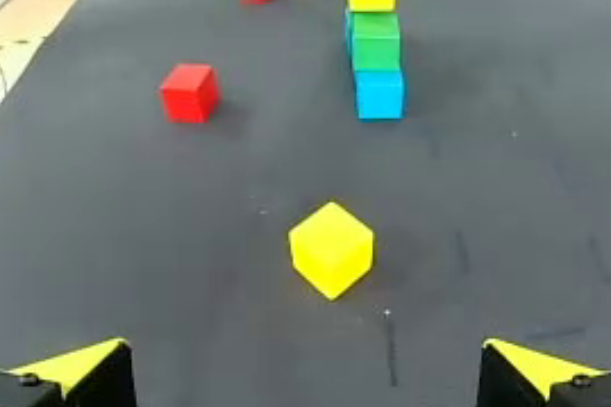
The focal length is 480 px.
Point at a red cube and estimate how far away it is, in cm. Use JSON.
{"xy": [189, 92], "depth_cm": 32.0}
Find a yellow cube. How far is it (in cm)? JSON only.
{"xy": [332, 246], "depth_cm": 22.4}
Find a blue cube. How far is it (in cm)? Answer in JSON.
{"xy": [378, 87], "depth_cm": 31.5}
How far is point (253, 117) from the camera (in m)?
0.340
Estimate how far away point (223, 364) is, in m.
0.217
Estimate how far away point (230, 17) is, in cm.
44.8
